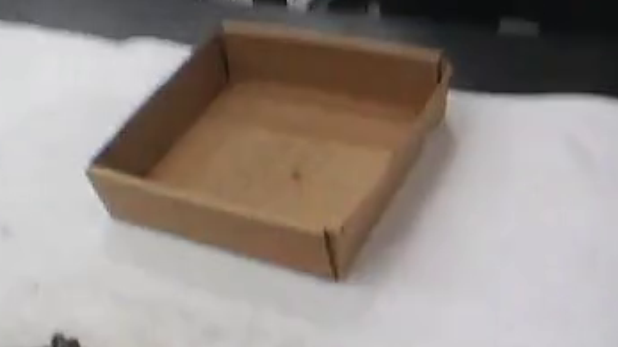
(1) 10 cm wide hole, the cardboard box pass or not
A) No B) Yes
Solution: A
